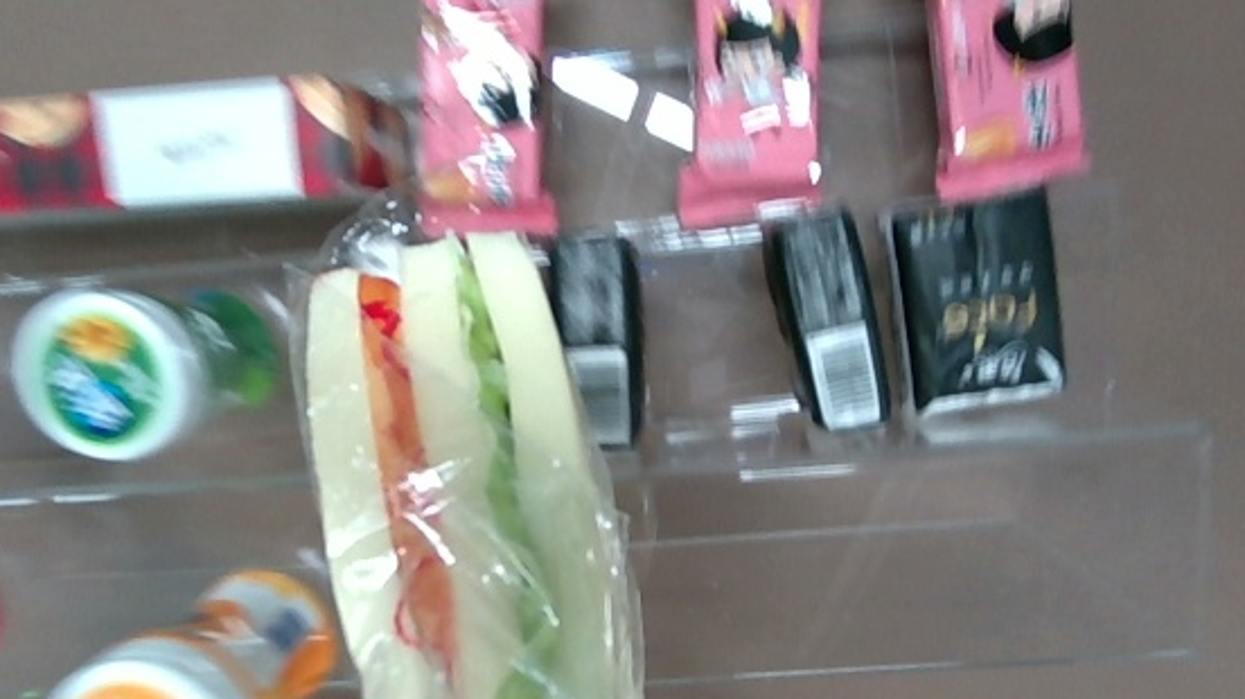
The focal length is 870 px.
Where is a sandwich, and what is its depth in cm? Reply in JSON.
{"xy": [472, 585], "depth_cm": 12.4}
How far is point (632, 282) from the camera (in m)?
0.288
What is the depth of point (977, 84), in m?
0.334
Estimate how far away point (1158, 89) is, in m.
0.385
